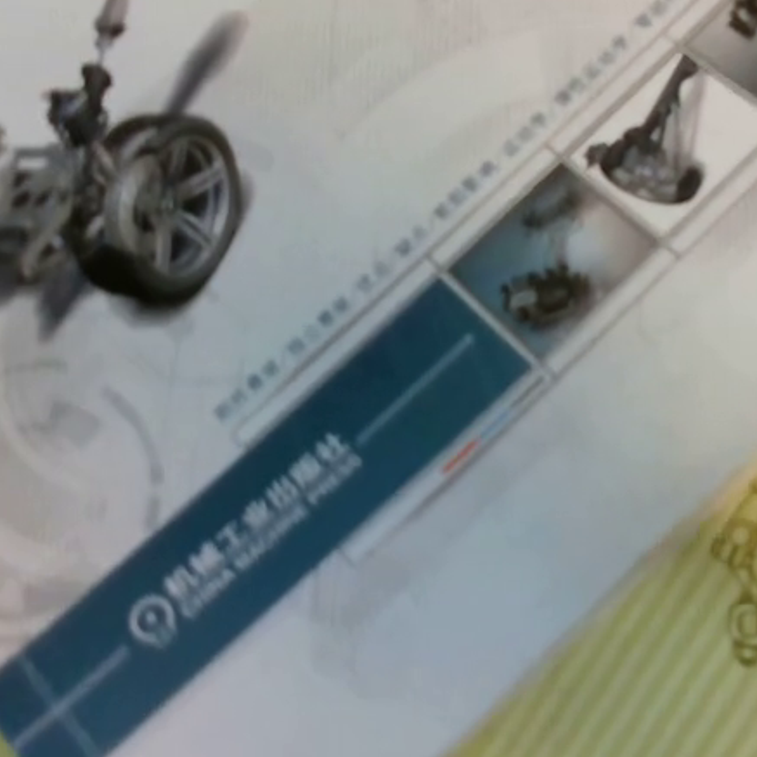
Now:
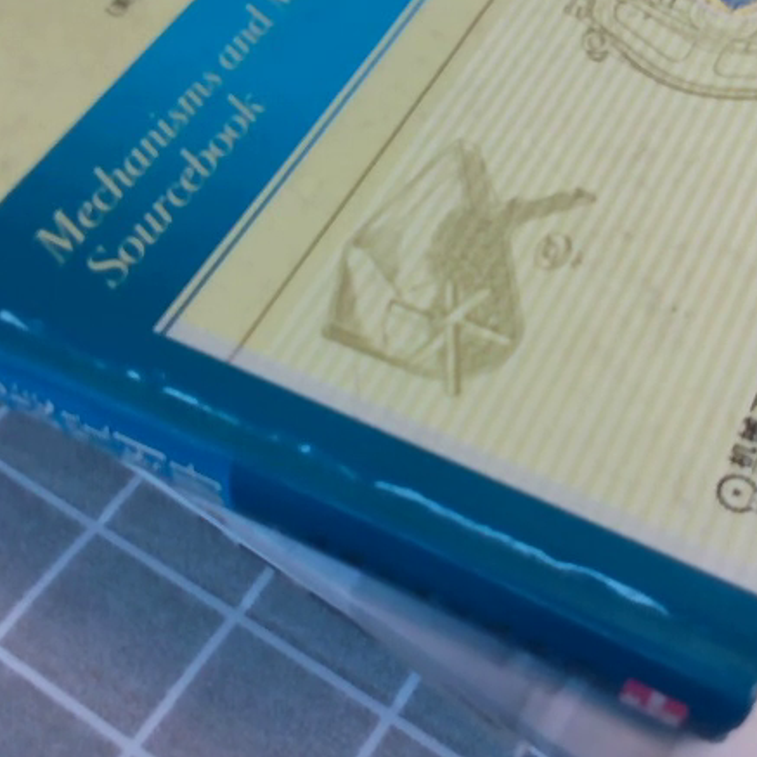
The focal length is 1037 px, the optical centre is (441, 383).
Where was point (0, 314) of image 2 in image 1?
out of view
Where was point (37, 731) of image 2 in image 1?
out of view
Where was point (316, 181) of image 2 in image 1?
out of view
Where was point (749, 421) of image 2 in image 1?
out of view
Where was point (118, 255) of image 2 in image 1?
out of view
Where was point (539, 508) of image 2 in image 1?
out of view
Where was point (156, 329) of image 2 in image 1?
out of view
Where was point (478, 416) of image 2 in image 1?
out of view
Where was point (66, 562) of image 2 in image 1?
out of view
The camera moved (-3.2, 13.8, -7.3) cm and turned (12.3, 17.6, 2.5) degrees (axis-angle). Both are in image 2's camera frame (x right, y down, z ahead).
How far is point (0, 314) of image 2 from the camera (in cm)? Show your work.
In image 1: out of view, so can't triangulate
Estimated depth ≈ 18.6 cm
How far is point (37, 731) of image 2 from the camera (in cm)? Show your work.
In image 1: out of view, so can't triangulate
Estimated depth ≈ 27.1 cm
